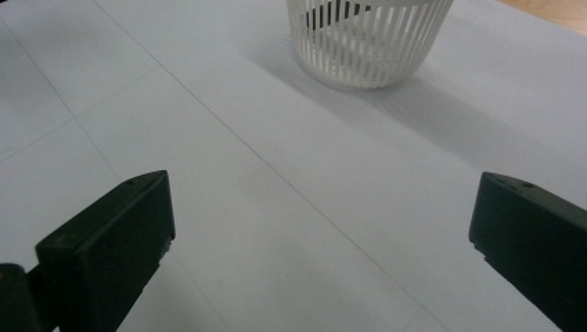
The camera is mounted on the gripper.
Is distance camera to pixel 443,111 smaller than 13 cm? no
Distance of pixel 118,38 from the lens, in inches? 12.8 in
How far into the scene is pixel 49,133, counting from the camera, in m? 0.264 m
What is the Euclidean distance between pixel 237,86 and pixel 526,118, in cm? 24.4 cm
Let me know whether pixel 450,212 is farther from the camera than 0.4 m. no
